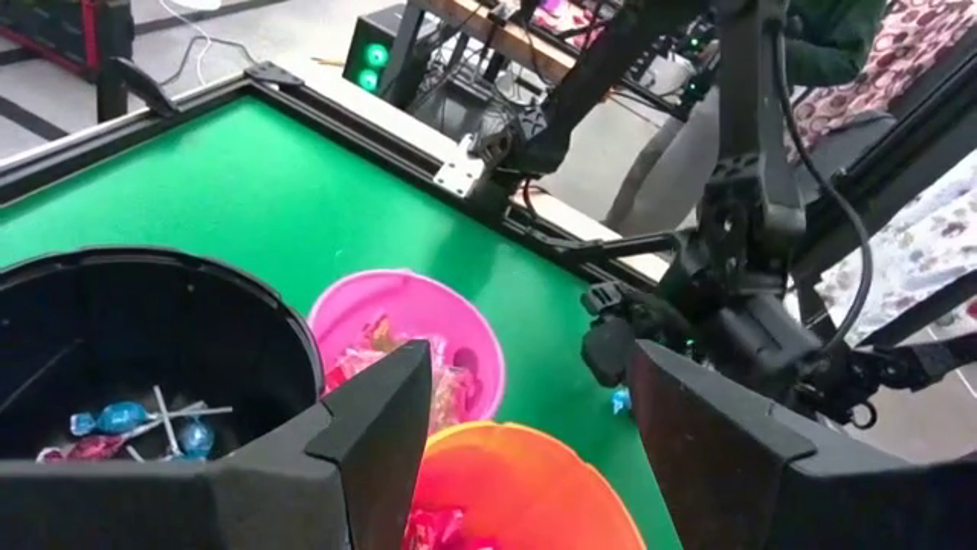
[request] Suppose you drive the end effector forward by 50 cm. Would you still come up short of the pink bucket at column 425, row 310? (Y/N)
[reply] N.
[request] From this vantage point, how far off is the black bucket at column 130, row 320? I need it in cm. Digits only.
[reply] 31.2
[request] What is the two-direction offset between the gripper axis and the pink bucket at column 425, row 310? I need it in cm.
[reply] left by 6.7, down by 11.1
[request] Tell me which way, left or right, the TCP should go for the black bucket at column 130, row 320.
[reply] left
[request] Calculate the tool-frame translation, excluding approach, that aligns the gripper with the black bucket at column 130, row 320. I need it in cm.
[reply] left by 24.1, down by 7.5
